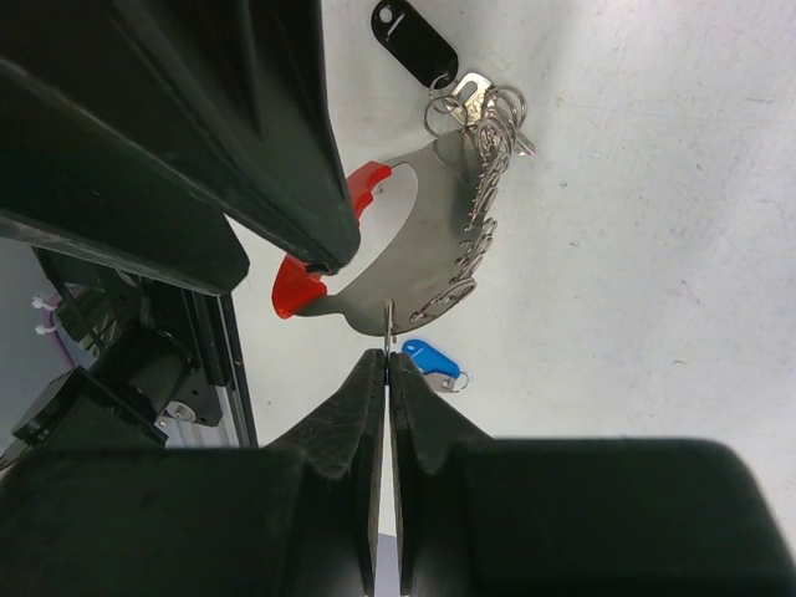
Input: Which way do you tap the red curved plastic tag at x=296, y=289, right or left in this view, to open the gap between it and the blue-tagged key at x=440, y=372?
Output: left
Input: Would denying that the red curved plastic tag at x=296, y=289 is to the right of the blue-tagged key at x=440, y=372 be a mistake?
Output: no
